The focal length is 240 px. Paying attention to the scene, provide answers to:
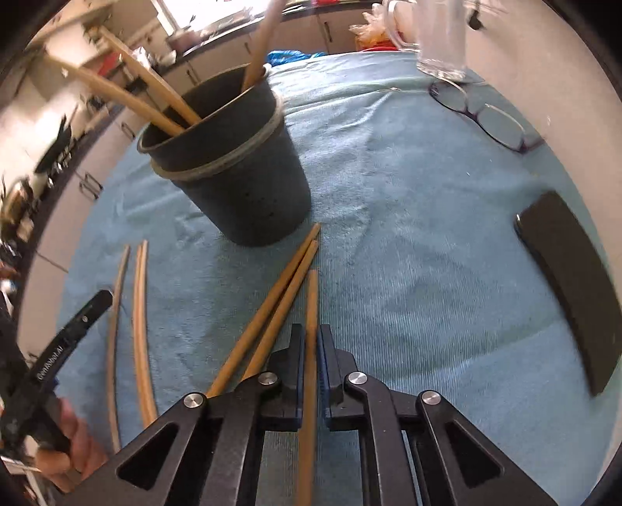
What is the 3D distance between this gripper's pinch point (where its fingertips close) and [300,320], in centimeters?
1.0

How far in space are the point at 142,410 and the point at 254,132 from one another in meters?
0.207

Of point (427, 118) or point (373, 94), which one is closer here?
point (427, 118)

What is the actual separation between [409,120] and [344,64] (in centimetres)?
20.5

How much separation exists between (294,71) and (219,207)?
0.343 meters

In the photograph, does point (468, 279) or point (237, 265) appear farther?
point (237, 265)

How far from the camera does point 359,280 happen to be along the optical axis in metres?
0.137

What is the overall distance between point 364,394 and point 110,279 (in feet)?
0.899

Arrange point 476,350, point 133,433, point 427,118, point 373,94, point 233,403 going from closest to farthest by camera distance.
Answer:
1. point 233,403
2. point 476,350
3. point 133,433
4. point 427,118
5. point 373,94

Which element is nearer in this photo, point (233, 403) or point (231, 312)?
point (233, 403)

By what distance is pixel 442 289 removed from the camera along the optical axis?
0.398 feet

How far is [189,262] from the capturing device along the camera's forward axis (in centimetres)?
17.5

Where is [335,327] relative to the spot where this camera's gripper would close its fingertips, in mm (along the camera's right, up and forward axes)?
(15, 4, 0)

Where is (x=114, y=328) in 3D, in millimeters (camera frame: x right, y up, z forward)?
(-187, -58, 172)

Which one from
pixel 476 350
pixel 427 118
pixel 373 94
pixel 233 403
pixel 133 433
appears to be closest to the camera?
pixel 233 403

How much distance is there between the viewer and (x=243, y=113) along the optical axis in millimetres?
83

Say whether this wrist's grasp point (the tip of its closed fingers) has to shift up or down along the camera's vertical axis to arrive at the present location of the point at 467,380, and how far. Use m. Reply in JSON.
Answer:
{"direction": "down", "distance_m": 0.024}

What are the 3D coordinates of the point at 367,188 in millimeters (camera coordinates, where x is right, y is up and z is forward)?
(44, 58, 161)

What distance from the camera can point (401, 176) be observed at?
15.9 cm

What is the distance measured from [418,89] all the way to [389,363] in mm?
297

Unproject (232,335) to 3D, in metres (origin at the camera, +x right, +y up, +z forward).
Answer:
(-0.047, -0.042, 0.142)

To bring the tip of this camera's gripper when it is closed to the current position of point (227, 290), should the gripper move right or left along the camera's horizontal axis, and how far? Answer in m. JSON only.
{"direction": "left", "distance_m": 0.055}

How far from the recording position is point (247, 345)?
0.133 meters

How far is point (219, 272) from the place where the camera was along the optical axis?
0.164 meters

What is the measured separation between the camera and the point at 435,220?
13.9 centimetres

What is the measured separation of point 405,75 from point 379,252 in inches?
11.22

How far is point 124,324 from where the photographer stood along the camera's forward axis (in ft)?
0.559
